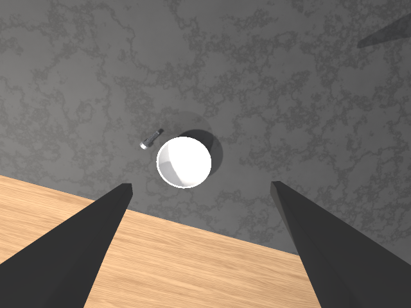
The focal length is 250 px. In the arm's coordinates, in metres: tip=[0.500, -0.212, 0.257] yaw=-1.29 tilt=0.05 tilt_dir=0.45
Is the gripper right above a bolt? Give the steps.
Bolt: at (148, 140)
Going straight down, the gripper lands at: (202, 109)
Error right in the image ≈ -0.098 m
Error up in the image ≈ -0.053 m
Image right, in the arm's axes = (cos(yaw), sin(yaw)) = (cos(-1.29), sin(-1.29)) = (0.277, -0.961)
Image up, in the arm's axes = (-sin(yaw), cos(yaw)) = (0.961, 0.277)
Move = error right · image right + error up · image up = -0.098 · (0.277, -0.961) + (-0.053) · (0.961, 0.277) = (-0.078, 0.079) m
Goal = tip + move = (0.500, -0.212) + (-0.078, 0.079) = (0.422, -0.133) m
Distance to move = √((-0.078)² + 0.079²) = 0.111 m
Lined up (within 0.02 m)? 0.111 ≥ 0.02, so no
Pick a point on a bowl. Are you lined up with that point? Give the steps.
Bowl: at (184, 162)
Going straight down, the gripper lands at: (202, 109)
Error right in the image ≈ -0.037 m
Error up in the image ≈ -0.099 m
Image right, in the arm's axes = (cos(yaw), sin(yaw)) = (cos(-1.29), sin(-1.29)) = (0.277, -0.961)
Image up, in the arm's axes = (-sin(yaw), cos(yaw)) = (0.961, 0.277)
Move = error right · image right + error up · image up = -0.037 · (0.277, -0.961) + (-0.099) · (0.961, 0.277) = (-0.105, 0.008) m
Goal = tip + move = (0.500, -0.212) + (-0.105, 0.008) = (0.395, -0.204) m
Distance to move = √((-0.105)² + 0.008²) = 0.105 m
Lined up (within 0.02 m)? 0.105 ≥ 0.02, so no
